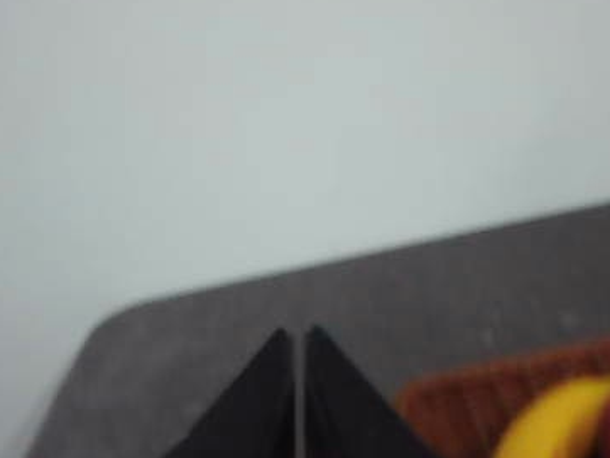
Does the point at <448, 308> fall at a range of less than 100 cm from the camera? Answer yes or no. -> yes
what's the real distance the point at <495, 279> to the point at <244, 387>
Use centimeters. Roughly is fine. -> 65 cm
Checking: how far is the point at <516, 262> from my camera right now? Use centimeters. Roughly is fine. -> 74 cm
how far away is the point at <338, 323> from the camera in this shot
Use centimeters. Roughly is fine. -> 71 cm
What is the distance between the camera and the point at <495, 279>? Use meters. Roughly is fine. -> 0.72 m
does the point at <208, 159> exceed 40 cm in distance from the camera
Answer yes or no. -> yes
